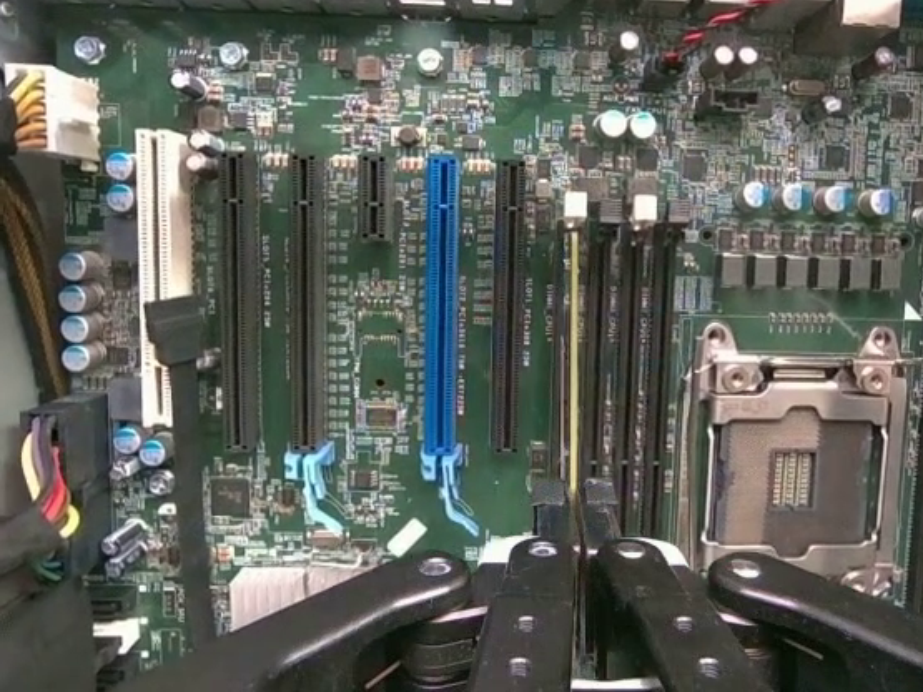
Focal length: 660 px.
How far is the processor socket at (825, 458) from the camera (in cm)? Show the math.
Physical size ≈ 6.7 cm
Opposite edges: (707, 455), (900, 461)
Apparent size = √((900 - 707)² + (461 - 455)²) = 193 px
Depth = focal length × physical size / apparent size = 660 × 6.7 / 193 = 22.9 cm
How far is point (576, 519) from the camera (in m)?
0.136
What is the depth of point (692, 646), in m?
0.078
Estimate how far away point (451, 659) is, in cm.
9.4
